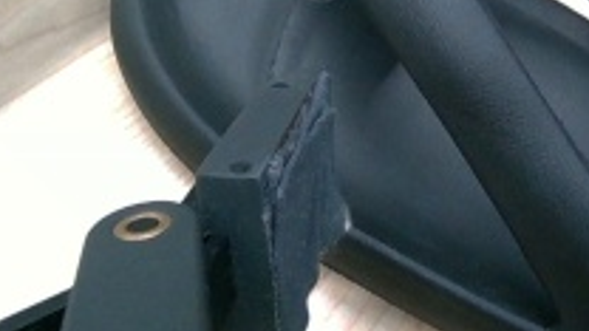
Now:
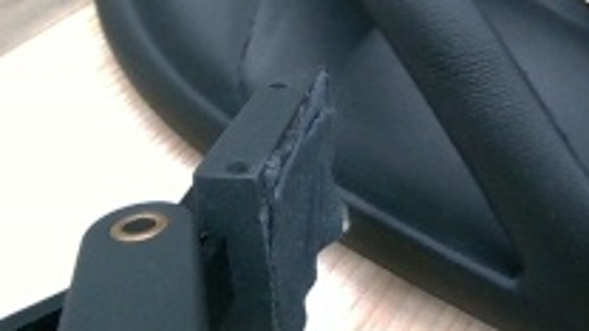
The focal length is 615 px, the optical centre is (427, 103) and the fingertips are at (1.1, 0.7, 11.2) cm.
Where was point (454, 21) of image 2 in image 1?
[475, 46]
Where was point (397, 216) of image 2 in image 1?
[415, 258]
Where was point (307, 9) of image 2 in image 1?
[329, 47]
